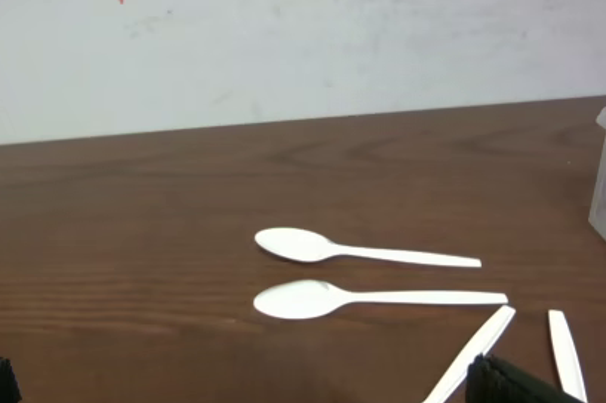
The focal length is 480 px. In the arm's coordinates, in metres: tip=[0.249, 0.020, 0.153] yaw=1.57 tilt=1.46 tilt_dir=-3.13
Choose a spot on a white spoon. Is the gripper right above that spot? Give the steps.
White spoon: at (303, 300)
Where the gripper would land: below the image
Gap right in the image ≈ 0.030 m
Gap up in the image ≈ 0.193 m
Image right, in the arm's axes = (cos(yaw), sin(yaw)) = (cos(1.57), sin(1.57)) = (0.001, 1.000)
Image up, in the arm's axes = (-sin(yaw), cos(yaw)) = (-1.000, 0.001)
Move = gap right × image right + gap up × image up = 0.030 × (0.001, 1.000) + 0.193 × (-1.000, 0.001) = (-0.193, 0.030) m
New position = tip + move = (0.249, 0.020) + (-0.193, 0.030) = (0.056, 0.050) m
Length of the move = √((-0.193)² + 0.030²) = 0.195 m
Lined up (within 0.02 m)? 0.195 ≥ 0.02, so no
